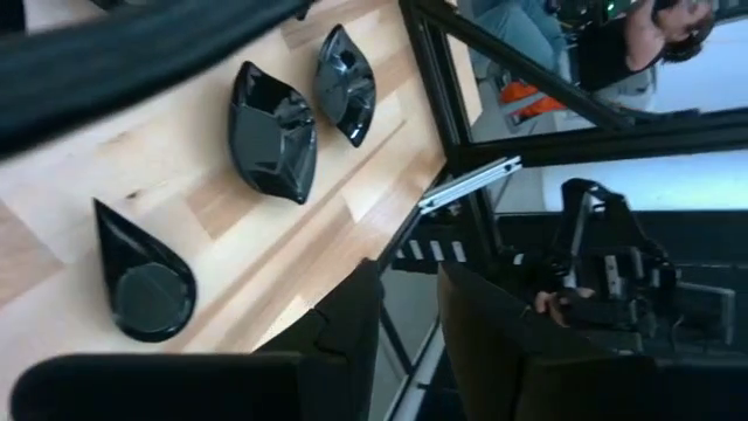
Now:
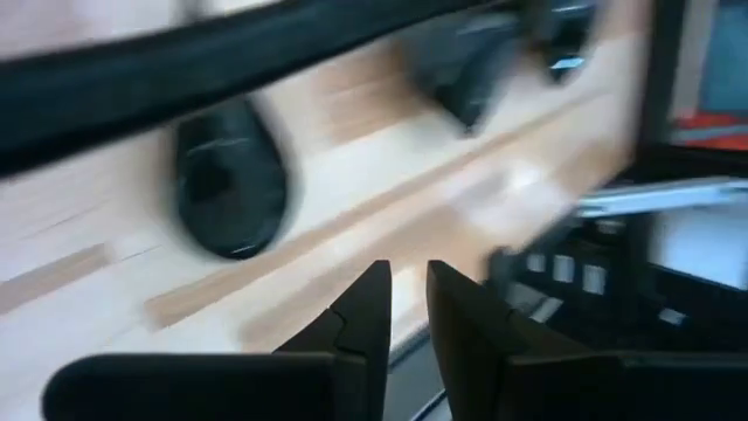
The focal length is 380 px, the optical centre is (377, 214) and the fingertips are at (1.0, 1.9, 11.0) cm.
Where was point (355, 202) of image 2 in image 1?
[241, 270]
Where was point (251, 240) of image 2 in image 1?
[175, 321]
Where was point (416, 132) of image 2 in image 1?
[266, 211]
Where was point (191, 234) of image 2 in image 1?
[132, 332]
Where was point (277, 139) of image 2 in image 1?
[172, 253]
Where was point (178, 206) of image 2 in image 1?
[116, 318]
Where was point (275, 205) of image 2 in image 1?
[184, 294]
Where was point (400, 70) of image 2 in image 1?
[235, 180]
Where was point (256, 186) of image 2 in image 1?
[168, 287]
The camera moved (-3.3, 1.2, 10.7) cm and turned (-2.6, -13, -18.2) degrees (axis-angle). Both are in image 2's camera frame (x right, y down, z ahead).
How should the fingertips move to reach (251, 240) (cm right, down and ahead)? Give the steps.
Same point in image 1: (175, 321)
Lens distortion: small
Corrected for the turn = (175, 321) rotated by (2.6, 13, 18.2) degrees = (257, 245)
Shift in x = 257 − 251 = 6 px, too small to triangulate
Estimated depth ≈ 15.8 cm
Right of the camera = (x − centre x) × depth ÷ focal length = (251 − 377) × 15.8 ÷ 380 = -5.2 cm
Down from the camera = (y − centre y) × depth ÷ focal length = (240 − 214) × 15.8 ÷ 380 = 1.1 cm
Offset = (right, down, depth) − fingertips = (-5.2, 1.1, 15.8) − (1.0, 1.9, 11.0) = (-6.2, -0.8, 4.8) cm
If I closed now, would that point be between the fingertips? no
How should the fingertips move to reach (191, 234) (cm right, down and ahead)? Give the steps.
Same point in image 1: (132, 332)
Lens distortion: small, but there's too little parallax to triangulate reliably
Estimated depth ≈ 14.5 cm
Right of the camera = (x − centre x) × depth ÷ focal length = (191 − 377) × 14.5 ÷ 380 = -7.1 cm
Down from the camera = (y − centre y) × depth ÷ focal length = (234 − 214) × 14.5 ÷ 380 = 0.8 cm
Offset = (right, down, depth) − fingertips = (-7.1, 0.8, 14.5) − (1.0, 1.9, 11.0) = (-8.1, -1.1, 3.5) cm
If I closed now, would that point be between the fingertips? no
